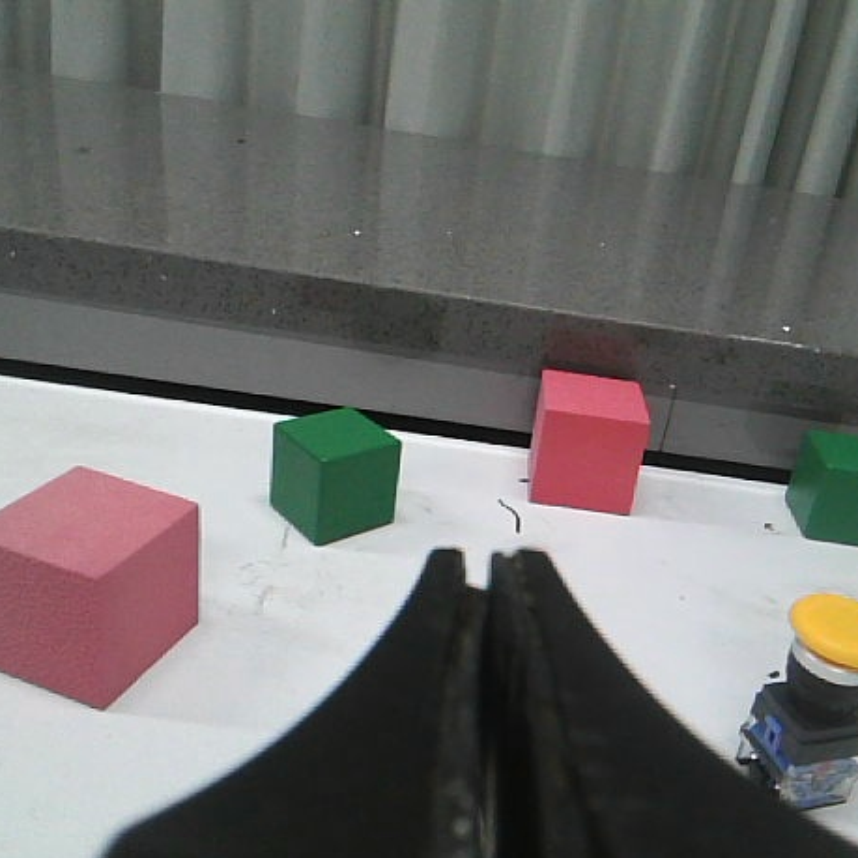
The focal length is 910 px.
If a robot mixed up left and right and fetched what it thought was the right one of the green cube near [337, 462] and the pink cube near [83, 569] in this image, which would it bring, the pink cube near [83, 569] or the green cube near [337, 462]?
the pink cube

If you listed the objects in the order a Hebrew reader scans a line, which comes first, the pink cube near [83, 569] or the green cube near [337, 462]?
the green cube

